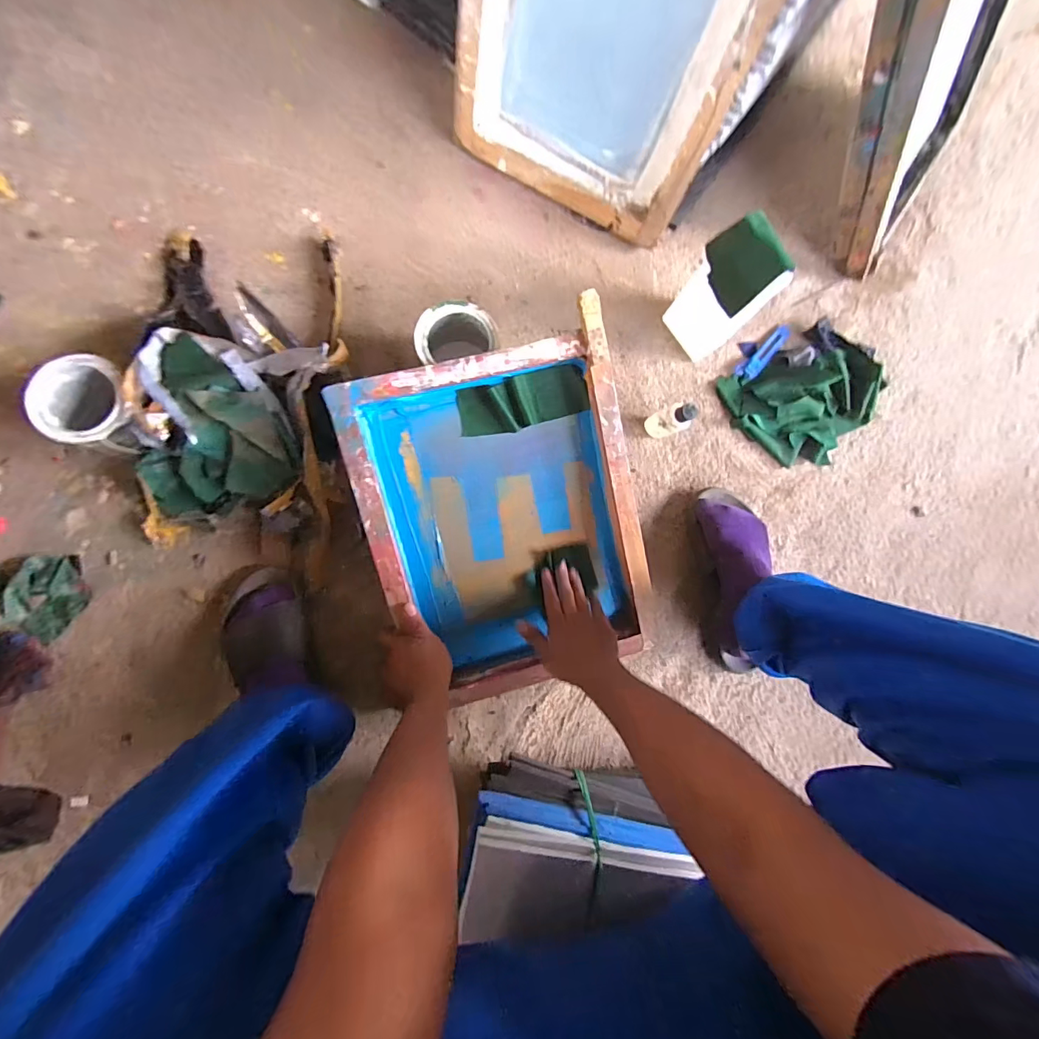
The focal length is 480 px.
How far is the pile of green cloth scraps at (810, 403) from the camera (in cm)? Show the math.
Opposite edges: (735, 428), (873, 350)
True span ≈ 26.4 cm
Span in the image = √((873 - 735)² + (428 - 350)²) = 159 px
Depth = focal length · true span / span in the image = 480 · 26.4 / 159 = 79.7 cm
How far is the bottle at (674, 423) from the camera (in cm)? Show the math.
Opposite edges: (645, 432), (697, 408)
True span ≈ 8.9 cm
Span in the image = √((697 - 645)² + (432 - 408)²) = 57 px
Depth = focal length · true span / span in the image = 480 · 8.9 / 57 = 74.9 cm
